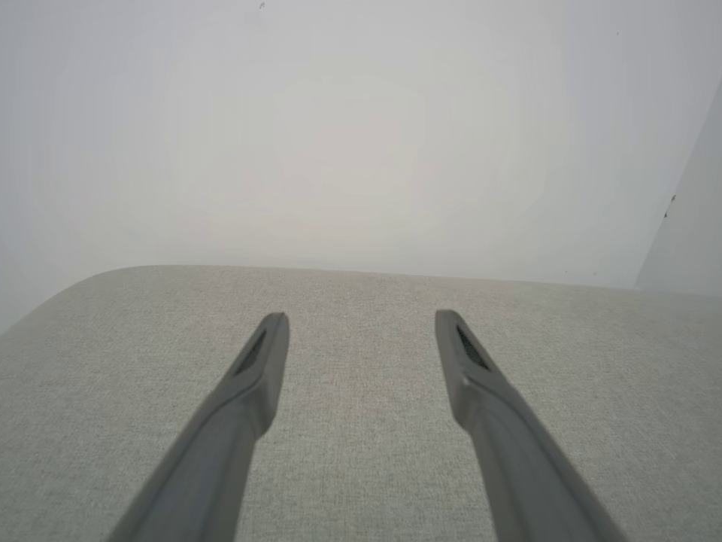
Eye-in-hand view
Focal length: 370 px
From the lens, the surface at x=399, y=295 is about 46.0 cm away.
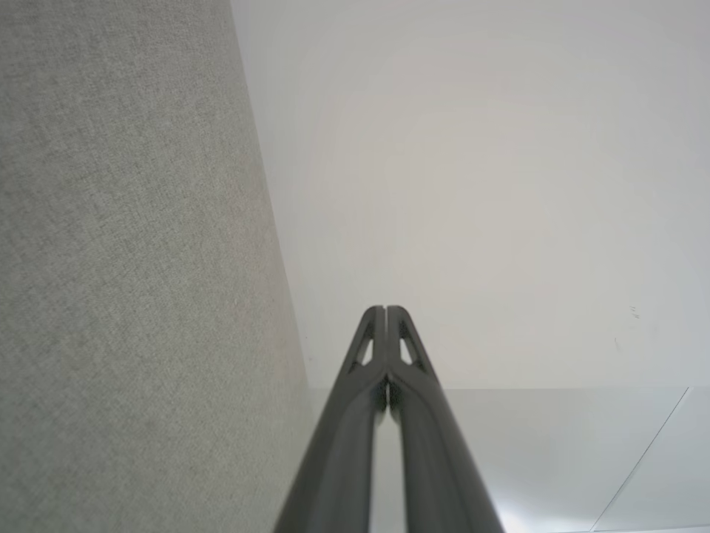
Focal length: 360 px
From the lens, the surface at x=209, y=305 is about 27.1 cm away.
